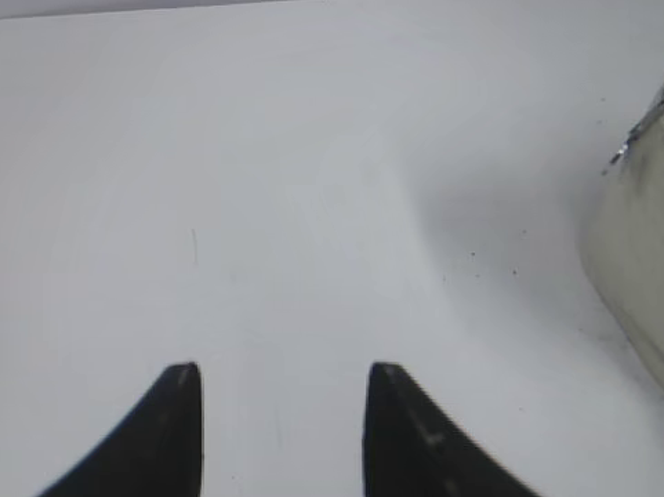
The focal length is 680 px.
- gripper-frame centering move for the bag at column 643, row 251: 20.0 cm right; 6.8 cm down.
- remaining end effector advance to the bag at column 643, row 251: 24.3 cm.
